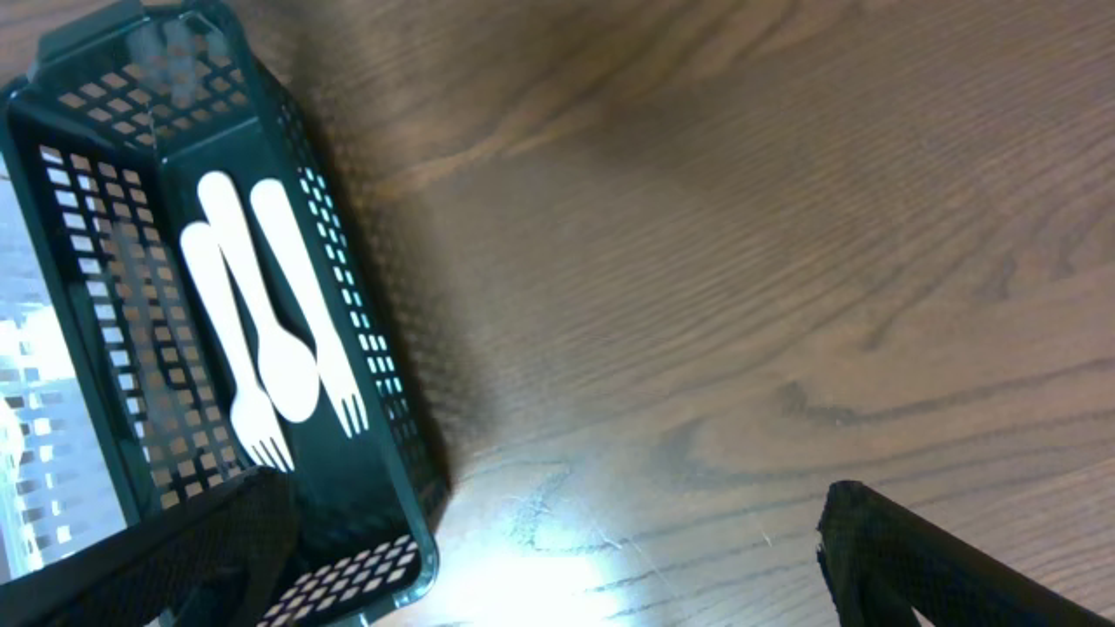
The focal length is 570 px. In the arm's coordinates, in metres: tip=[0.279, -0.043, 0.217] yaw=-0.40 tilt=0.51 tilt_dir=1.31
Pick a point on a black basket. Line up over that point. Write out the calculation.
Black basket: pixel (148, 105)
Going straight down, the gripper lands at: (585, 403)
Gap right in the image ≈ -0.235 m
Gap up in the image ≈ 0.161 m
Image right, in the arm's axes = (cos(yaw), sin(yaw)) = (cos(-0.40), sin(-0.40)) = (0.921, -0.389)
Image up, in the arm's axes = (-sin(yaw), cos(yaw)) = (0.389, 0.921)
Move = gap right × image right + gap up × image up = -0.235 × (0.921, -0.389) + 0.161 × (0.389, 0.921) = (-0.154, 0.240) m
Goal = tip + move = (0.279, -0.043) + (-0.154, 0.240) = (0.125, 0.197) m
Distance to move = √((-0.154)² + 0.240²) = 0.285 m
Lined up to begin with (within 0.02 m)? 0.285 ≥ 0.02, so no
